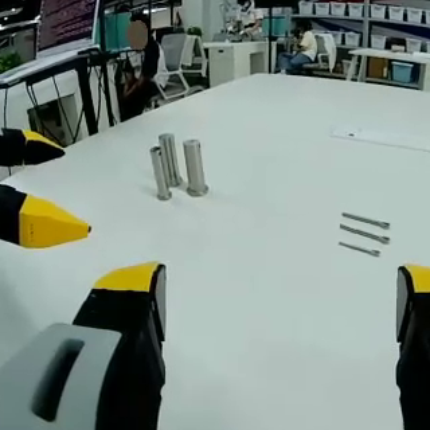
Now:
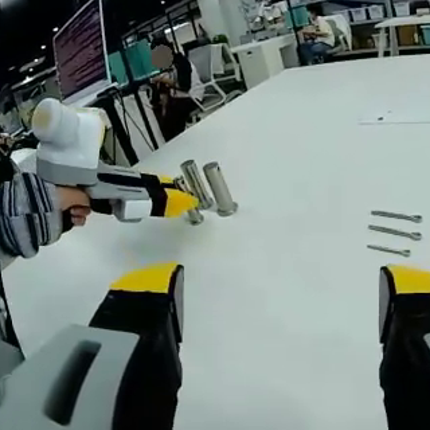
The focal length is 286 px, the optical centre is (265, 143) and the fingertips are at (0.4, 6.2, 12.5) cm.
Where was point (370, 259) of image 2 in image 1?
[342, 256]
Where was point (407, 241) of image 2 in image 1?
[376, 243]
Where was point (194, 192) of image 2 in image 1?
[166, 167]
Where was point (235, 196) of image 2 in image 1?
[206, 180]
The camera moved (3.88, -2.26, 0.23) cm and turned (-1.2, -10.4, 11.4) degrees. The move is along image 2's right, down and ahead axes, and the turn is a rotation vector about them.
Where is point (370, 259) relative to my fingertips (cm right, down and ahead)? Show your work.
Same point in image 1: (342, 256)
Lens distortion: noticeable, but triangulation still works here
With the camera's turn undone = (342, 256) rotated by (1.2, 10.4, -11.4) degrees = (422, 234)
Shift in x = 422 − 370 = 52 px
Pixels from centre = 422 − 265 = 157 px
Depth = (focal length × move right − pixels from centre × move ahead) ÷ shift = (286 × 3.88 − 157 × 0.23) ÷ 52 = (1109.68 − 36.11) ÷ 52 = 1073.57 ÷ 52 = 20.6 cm
Right of the camera ≈ 8.5 cm
Down from the camera ≈ 9.4 cm
From the fingertips = (right, down, depth) − fingertips = (8.5, 9.4, 20.6) − (0.4, 6.2, 12.5) = (8.1, 3.2, 8.1) cm
Would closing now pinch that exact spot? no
